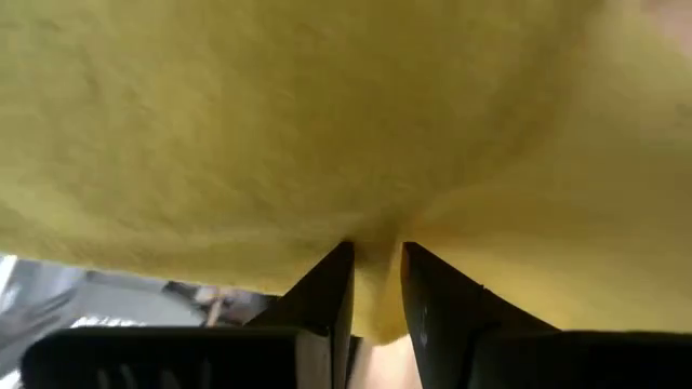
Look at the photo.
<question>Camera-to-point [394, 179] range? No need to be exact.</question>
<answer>115 mm</answer>
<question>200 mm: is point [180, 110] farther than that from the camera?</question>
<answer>no</answer>
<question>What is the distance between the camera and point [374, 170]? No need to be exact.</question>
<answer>113 mm</answer>
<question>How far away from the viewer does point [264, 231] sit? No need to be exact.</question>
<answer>121 mm</answer>
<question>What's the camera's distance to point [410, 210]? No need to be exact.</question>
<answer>118 mm</answer>
